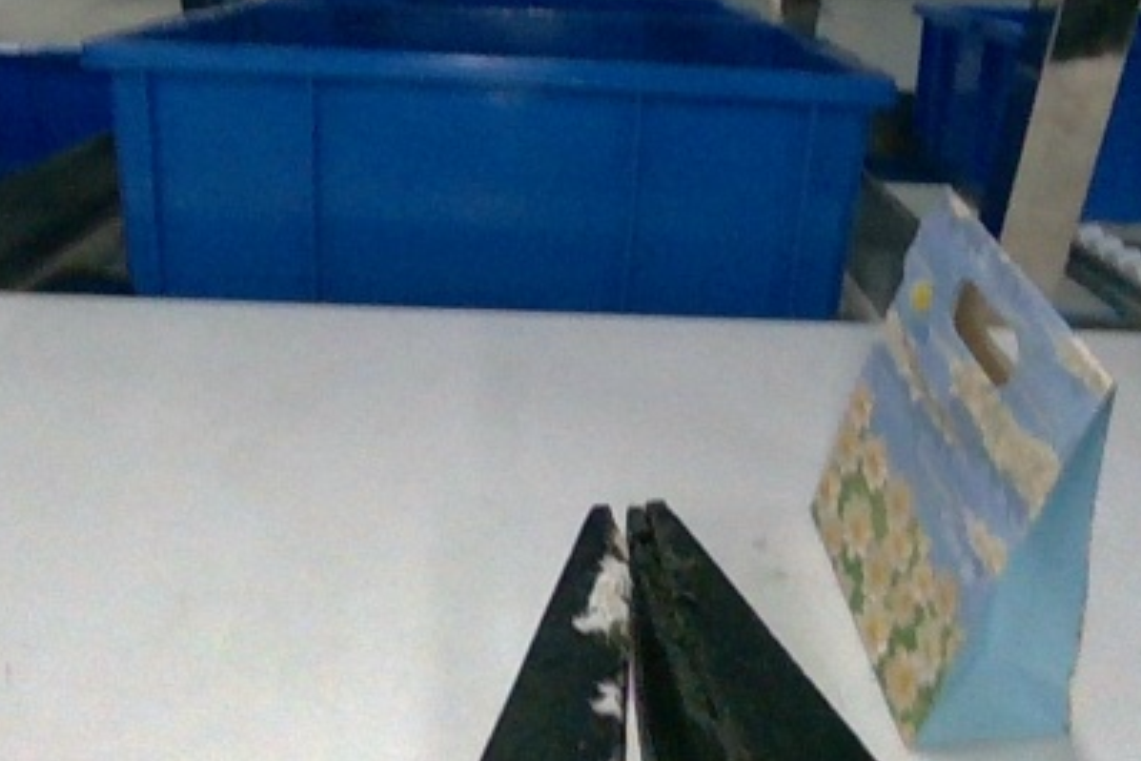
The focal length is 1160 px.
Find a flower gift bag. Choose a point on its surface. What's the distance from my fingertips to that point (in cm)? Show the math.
Where the fingertips would meet: at (623, 553), depth ≈ 10.0 cm
Flower gift bag: at (962, 476), depth ≈ 37.6 cm
Forward = object depth - fingertip depth = 37.6 - 10.0 = 27.6 cm
Right of the fingertips ≈ 13.4 cm
Down from the fingertips ≈ 3.7 cm
Straight-line distance = √(forward² + right² + down²) = √(27.6² + 13.4² + 3.7²) = 30.9 cm
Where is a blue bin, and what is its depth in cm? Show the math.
Pixel: (301, 135)
Edges: (118, 134), (861, 162)
Apparent size = √((861 - 118)² + (162 - 134)²) = 744 px
Actual size ≈ 43.6 cm
Depth = focal length · actual size / apparent size = 1160 · 43.6 / 744 = 68.0 cm
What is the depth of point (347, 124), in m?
0.675
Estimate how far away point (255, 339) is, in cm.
62.6
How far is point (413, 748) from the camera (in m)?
0.390
